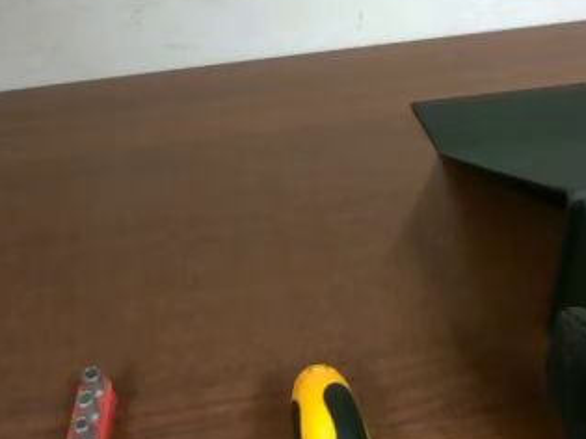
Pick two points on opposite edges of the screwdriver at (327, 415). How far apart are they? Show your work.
Physical span ≈ 2.7 cm
Opposite edges: (293, 419), (359, 412)
Apparent span = √((359 − 293)² + (419 − 412)²) = 66 px
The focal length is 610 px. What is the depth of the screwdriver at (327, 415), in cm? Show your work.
Depth = focal length × physical span ÷ apparent span = 610 × 2.7 ÷ 66 = 25.0 cm
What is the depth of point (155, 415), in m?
0.282
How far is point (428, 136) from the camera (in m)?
0.475
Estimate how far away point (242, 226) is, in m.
0.401
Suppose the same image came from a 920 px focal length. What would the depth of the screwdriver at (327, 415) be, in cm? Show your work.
Depth = focal length × physical span ÷ apparent span = 920 × 2.7 ÷ 66 = 37.6 cm
